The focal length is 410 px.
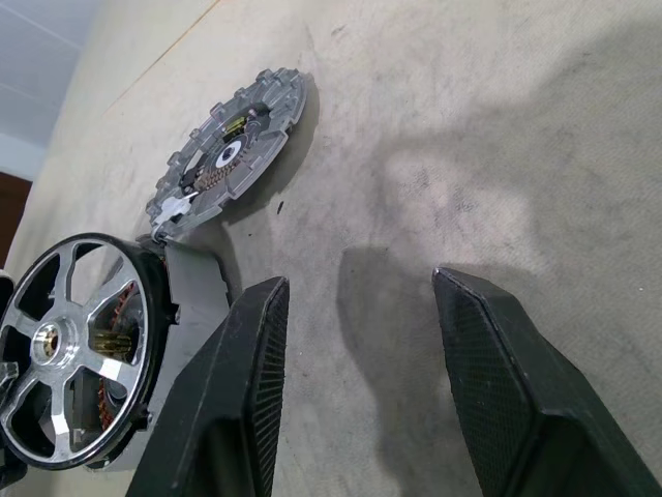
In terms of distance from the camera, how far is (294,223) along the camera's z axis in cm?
15.0

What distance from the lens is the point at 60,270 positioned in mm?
158

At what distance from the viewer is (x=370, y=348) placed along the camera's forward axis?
0.111m

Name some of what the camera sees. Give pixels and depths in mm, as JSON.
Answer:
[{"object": "spoked rotor", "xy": [78, 352], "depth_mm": 140}]

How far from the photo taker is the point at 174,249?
0.530 feet

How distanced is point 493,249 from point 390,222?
0.032 meters

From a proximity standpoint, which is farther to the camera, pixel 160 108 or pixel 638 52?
pixel 160 108

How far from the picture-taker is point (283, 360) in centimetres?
9.3

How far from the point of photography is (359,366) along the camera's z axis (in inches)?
4.39

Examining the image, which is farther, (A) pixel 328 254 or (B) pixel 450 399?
(A) pixel 328 254

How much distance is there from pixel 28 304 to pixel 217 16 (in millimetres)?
198

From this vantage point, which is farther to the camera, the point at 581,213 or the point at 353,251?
the point at 353,251

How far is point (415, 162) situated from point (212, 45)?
18.6 cm

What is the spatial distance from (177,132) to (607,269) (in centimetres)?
23.1

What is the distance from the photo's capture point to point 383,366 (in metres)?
0.107

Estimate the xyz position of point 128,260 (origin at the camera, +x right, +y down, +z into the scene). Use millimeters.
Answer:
(-72, 5, 147)

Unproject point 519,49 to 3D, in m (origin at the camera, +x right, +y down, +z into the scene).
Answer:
(0.054, -0.055, 0.112)

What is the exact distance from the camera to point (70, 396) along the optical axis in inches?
5.47
